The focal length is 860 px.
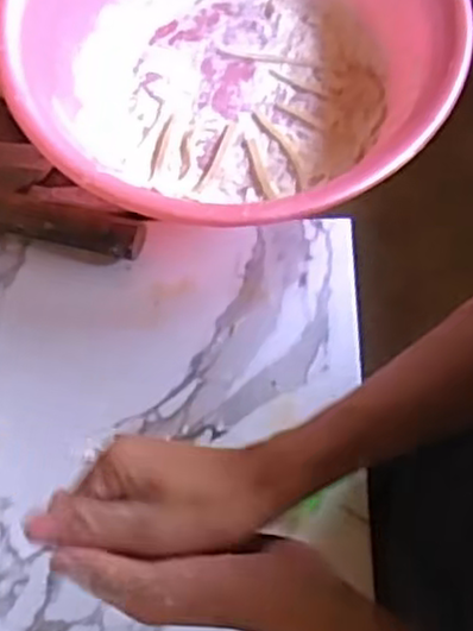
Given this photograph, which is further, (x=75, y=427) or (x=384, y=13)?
(x=384, y=13)

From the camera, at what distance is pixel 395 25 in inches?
34.24

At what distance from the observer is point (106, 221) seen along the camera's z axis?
0.760 metres

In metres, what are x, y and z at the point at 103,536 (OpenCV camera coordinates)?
(-0.065, 0.110, 0.435)

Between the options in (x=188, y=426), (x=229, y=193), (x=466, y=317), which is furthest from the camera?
(x=229, y=193)

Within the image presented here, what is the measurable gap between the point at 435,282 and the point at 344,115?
3.044ft

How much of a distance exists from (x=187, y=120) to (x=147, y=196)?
17.6 cm

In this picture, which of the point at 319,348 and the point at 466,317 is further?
the point at 319,348

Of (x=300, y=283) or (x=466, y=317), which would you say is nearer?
(x=466, y=317)

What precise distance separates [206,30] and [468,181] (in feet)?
3.854

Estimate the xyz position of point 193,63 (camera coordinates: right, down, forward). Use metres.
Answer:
(-0.045, -0.264, 0.891)

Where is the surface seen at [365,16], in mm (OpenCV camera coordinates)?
(138, -321, 900)

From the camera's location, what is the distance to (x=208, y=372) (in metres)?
0.744

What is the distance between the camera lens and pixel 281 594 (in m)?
0.439

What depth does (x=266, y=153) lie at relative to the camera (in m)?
0.837

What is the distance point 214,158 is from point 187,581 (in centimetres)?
49.4

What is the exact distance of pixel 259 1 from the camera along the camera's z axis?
917 millimetres

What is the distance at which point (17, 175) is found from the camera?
2.741 feet

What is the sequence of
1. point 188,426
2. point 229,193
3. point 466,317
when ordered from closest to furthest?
point 466,317 < point 188,426 < point 229,193

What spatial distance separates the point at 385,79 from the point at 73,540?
1.954 feet

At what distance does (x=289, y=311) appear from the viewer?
76.0cm

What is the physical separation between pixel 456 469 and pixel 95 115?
52.5cm

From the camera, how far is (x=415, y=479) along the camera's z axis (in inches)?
22.96
